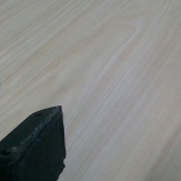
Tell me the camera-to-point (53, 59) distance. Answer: 221 mm
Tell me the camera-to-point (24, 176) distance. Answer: 70 mm
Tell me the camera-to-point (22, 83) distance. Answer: 209 mm
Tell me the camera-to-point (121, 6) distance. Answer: 255 mm
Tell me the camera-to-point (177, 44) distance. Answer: 216 mm
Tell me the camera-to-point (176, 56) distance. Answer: 208 mm
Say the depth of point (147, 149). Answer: 163 mm
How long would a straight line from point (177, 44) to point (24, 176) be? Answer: 188 mm
